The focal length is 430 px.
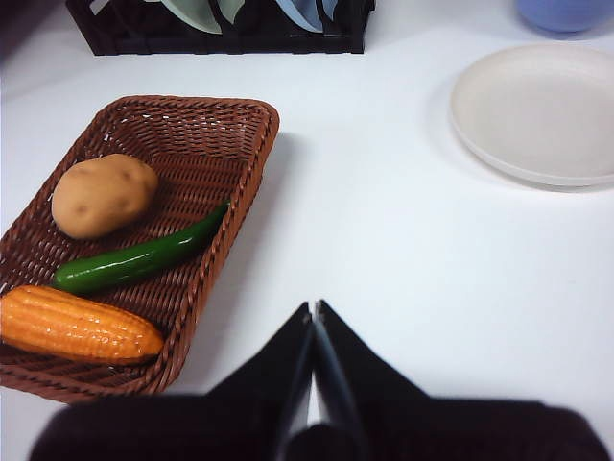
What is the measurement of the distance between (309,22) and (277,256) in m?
0.31

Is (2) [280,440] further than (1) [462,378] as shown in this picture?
No

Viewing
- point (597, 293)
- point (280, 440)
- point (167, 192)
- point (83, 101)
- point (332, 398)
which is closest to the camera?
point (280, 440)

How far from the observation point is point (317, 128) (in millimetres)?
474

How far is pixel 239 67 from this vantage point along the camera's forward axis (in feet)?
1.84

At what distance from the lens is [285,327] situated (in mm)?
110

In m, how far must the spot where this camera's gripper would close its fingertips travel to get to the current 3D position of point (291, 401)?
0.04

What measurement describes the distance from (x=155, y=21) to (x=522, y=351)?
610 mm

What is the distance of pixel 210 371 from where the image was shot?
1.065 ft

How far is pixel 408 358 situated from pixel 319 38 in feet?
1.34

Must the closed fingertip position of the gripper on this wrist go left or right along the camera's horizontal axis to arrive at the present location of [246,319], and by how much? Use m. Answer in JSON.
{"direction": "left", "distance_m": 0.056}

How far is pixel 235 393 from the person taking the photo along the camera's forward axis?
79 mm

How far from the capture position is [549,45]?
46.3 centimetres

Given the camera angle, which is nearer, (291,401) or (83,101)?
(291,401)

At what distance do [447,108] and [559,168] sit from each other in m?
0.13

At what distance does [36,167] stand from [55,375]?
0.31 metres

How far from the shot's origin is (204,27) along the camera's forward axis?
551mm

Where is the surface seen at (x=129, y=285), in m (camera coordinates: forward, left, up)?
(0.359, 0.153, -0.047)

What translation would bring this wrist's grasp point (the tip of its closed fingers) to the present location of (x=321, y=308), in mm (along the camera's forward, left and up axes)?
(1, -1, 7)

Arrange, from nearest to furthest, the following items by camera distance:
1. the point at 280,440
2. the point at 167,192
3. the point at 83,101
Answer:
the point at 280,440 < the point at 167,192 < the point at 83,101

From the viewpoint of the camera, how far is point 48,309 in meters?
0.30

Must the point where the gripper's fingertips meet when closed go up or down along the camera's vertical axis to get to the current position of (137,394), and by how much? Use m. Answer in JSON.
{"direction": "down", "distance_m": 0.067}

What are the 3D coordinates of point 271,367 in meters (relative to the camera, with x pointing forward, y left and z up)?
(0.090, 0.009, -0.029)

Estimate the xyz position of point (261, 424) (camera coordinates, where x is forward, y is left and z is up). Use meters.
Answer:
(0.061, 0.007, -0.027)

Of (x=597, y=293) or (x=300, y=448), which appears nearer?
(x=300, y=448)

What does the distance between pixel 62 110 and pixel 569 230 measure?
58.4 cm

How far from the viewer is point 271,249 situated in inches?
15.15
